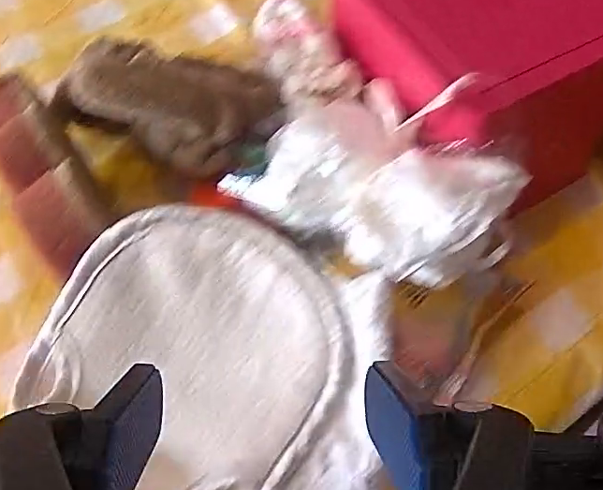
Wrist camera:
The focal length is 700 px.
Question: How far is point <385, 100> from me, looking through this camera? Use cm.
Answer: 29.1 cm

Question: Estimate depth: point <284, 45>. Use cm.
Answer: 32.5 cm

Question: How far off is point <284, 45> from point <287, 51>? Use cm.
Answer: 0.4 cm

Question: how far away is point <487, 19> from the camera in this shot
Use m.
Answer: 0.278 m

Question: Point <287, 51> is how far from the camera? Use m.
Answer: 0.323 m

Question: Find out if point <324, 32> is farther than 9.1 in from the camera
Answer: yes

